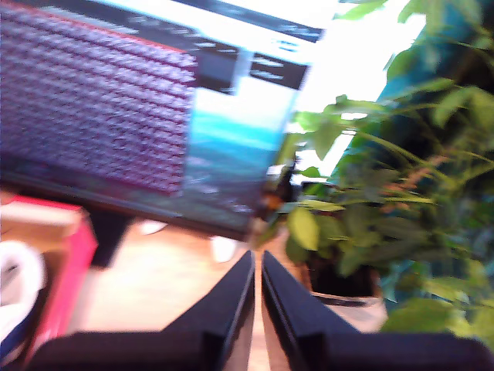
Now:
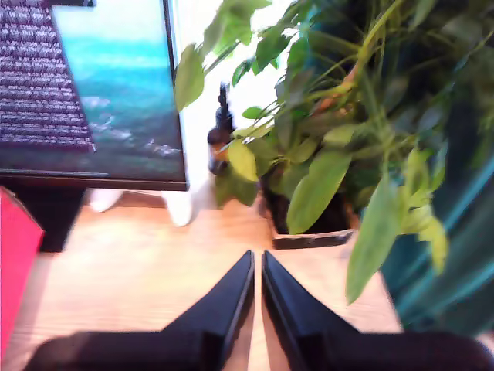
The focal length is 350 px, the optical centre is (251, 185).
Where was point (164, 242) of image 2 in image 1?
[205, 276]
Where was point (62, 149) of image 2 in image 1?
[151, 189]
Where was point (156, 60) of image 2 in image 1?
[266, 144]
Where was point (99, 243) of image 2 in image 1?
[147, 265]
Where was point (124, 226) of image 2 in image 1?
[171, 253]
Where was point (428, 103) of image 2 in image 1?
[485, 225]
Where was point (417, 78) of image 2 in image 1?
[476, 197]
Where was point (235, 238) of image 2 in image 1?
hidden
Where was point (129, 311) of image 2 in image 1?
hidden
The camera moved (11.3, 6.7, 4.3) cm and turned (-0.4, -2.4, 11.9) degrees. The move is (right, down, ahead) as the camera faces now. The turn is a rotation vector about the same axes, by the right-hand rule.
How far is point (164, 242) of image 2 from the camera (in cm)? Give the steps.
Same point in image 1: (205, 276)
Lens distortion: small
Without the rotation = (205, 276) rotated by (0.4, 2.4, -11.9) degrees = (239, 279)
Disparity in x = 239 - 164 = 75 px
Pixels from centre = 239 - 251 = -12 px
Depth = (focal length * move right - pixels from centre * move ahead) / disparity = (350 * 11.3 - (-12) * 4.3) / 75 = (3955 - (-51.6)) / 75 = 4006.6 / 75 = 53.4 cm
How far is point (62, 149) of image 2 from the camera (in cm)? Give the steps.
Same point in image 1: (151, 189)
Lens distortion: small
Without the rotation = (151, 189) rotated by (0.4, 2.4, -11.9) degrees = (169, 205)
Disparity in x = 169 - 62 = 107 px
Pixels from centre = 169 - 251 = -82 px
Depth = (focal length * move right - pixels from centre * move ahead) / disparity = (350 * 11.3 - (-82) * 4.3) / 107 = (3955 - (-352.6)) / 107 = 4307.6 / 107 = 40.3 cm
